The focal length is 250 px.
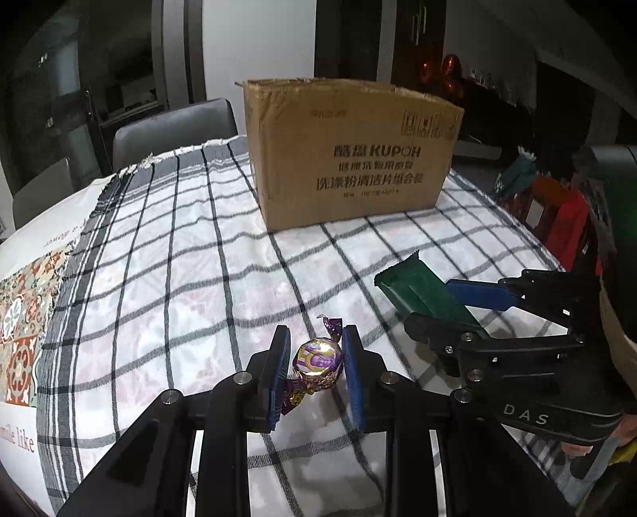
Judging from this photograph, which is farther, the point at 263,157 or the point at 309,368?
the point at 263,157

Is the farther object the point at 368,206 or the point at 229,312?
the point at 368,206

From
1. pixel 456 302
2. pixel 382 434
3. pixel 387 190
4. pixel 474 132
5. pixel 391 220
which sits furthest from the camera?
pixel 474 132

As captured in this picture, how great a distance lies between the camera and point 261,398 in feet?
0.234

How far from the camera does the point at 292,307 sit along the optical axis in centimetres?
19.6

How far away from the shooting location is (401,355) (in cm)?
16.7

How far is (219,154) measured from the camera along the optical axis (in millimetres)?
445

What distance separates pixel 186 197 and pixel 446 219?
37.8 cm

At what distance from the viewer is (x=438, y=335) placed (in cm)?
11.7

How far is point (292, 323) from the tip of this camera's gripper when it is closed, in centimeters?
5.9

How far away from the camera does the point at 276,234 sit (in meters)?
0.259

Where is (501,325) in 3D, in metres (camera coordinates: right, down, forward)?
(0.177, 0.053, 0.181)

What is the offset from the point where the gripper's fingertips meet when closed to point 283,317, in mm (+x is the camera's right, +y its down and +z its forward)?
(-25, 2, 59)

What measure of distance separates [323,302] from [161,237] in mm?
213

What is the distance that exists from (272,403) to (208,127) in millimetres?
678

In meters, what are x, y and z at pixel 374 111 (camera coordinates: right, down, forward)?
(0.053, -0.143, 0.183)

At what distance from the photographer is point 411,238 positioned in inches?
10.35

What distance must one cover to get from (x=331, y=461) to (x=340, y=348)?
0.079 meters

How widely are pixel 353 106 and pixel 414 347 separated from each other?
0.672 ft

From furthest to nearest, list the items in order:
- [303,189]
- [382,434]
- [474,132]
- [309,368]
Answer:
[474,132], [303,189], [382,434], [309,368]

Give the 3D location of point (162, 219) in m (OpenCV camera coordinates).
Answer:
(-0.209, -0.070, 0.283)

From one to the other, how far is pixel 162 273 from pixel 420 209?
322 millimetres

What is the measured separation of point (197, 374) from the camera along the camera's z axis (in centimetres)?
15.2

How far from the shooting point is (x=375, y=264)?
0.232m

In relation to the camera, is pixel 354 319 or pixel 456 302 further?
pixel 354 319

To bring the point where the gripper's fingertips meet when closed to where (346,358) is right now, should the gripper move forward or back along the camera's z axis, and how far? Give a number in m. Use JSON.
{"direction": "back", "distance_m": 0.030}

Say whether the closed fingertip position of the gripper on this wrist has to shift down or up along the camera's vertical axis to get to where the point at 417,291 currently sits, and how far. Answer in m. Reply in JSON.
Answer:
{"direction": "up", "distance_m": 0.021}
